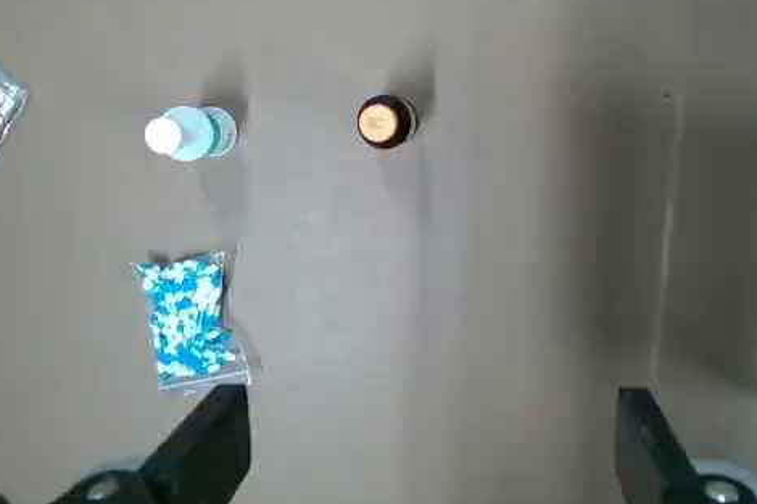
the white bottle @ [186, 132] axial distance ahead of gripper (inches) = 13.8
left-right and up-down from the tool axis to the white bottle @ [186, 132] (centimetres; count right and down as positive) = (-22.6, -5.6)
